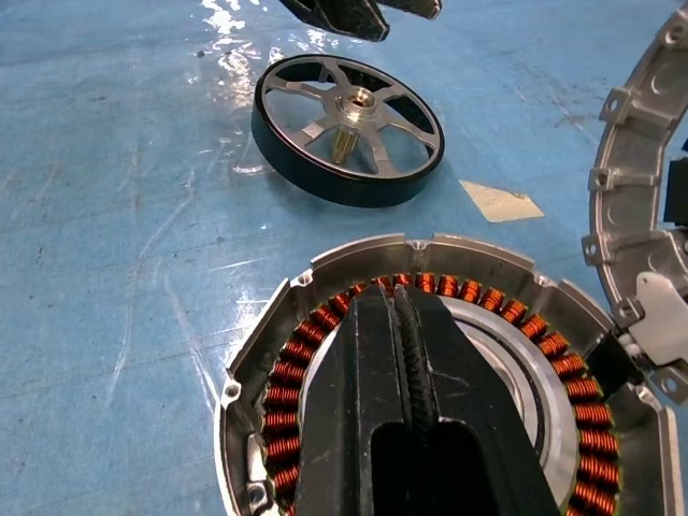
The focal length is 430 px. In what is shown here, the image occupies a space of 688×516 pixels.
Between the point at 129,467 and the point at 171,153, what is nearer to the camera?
the point at 129,467

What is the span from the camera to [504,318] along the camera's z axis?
11.4cm

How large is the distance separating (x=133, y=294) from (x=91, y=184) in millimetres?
74

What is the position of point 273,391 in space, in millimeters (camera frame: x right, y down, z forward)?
(-16, 32, 104)

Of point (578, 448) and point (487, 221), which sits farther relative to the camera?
point (487, 221)

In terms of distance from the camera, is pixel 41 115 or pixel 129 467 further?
pixel 41 115

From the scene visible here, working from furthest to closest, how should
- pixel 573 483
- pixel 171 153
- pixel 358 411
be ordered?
pixel 171 153 > pixel 573 483 > pixel 358 411

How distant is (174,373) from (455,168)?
6.03 inches

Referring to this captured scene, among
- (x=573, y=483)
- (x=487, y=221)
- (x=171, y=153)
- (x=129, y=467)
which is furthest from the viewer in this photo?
(x=171, y=153)

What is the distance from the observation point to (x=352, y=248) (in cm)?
12.3

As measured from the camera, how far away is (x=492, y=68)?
0.275 m

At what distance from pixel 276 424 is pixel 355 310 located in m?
0.035

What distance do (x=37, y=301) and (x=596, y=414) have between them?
17.9cm

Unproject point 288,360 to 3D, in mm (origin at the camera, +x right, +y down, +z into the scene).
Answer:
(-13, 26, 110)

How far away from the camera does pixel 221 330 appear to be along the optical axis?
0.144 meters

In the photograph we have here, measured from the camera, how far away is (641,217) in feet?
0.320

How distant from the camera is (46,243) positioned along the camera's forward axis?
17.2 centimetres

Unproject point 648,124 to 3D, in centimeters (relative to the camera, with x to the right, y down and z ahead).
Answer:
(7.0, -3.1, 9.6)

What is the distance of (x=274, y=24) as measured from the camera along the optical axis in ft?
1.013

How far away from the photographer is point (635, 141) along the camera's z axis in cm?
9.8

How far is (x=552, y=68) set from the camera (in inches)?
10.76

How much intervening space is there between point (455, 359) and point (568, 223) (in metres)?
0.139

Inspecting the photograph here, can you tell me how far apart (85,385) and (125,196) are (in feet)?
0.298
